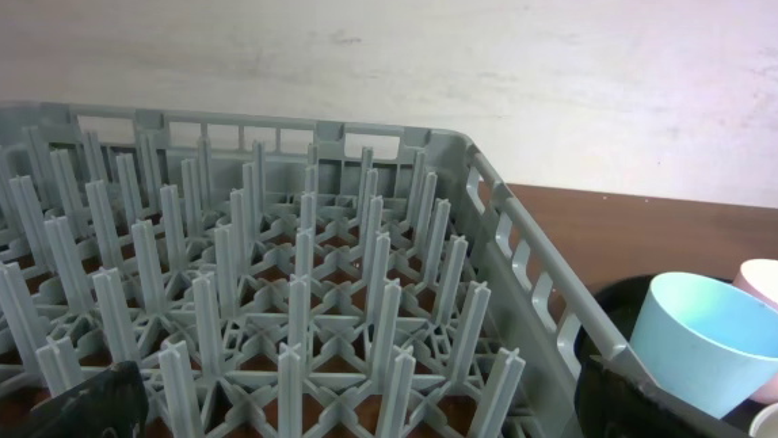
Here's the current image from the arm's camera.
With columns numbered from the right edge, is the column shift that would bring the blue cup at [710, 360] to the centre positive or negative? positive
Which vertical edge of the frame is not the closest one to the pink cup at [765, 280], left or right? left
